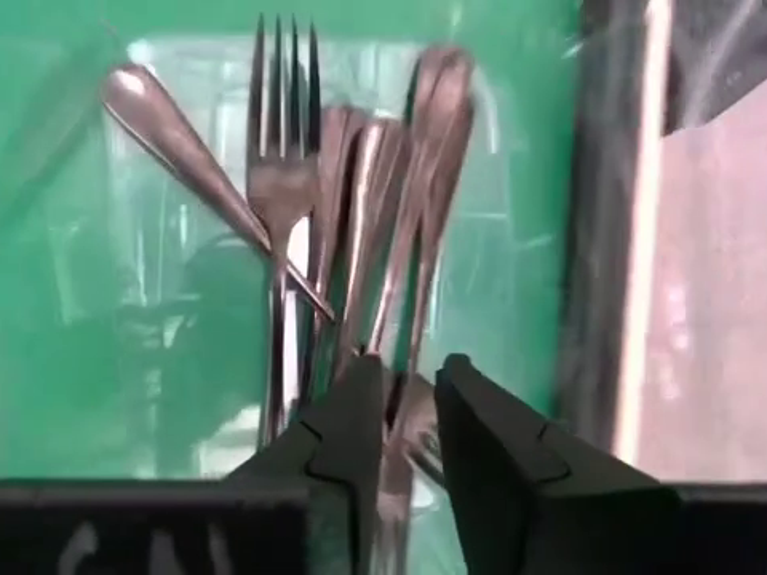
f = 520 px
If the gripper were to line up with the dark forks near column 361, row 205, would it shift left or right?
Left
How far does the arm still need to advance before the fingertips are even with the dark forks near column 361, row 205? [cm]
8.7 cm
